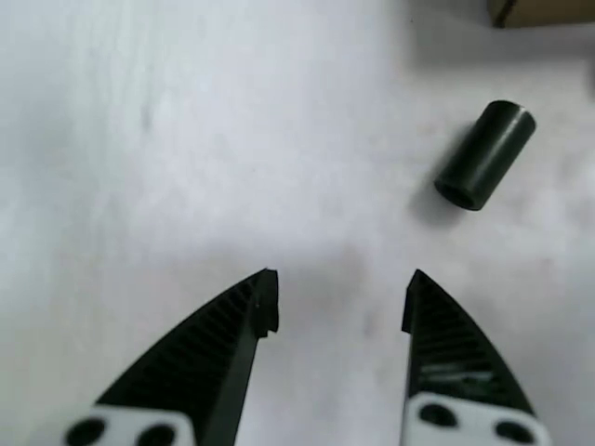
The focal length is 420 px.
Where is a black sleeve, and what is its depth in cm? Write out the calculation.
Location: (484, 155)
Edge pixels: (463, 138), (508, 169)
Size in pixels = √((508 − 463)² + (169 − 138)²) = 55 px
Real size ≈ 1.7 cm
Depth = focal length × real size / size in pixels = 420 × 1.7 / 55 = 13.0 cm
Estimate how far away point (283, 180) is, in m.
0.158
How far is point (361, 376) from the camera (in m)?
0.142
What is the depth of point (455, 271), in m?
0.147
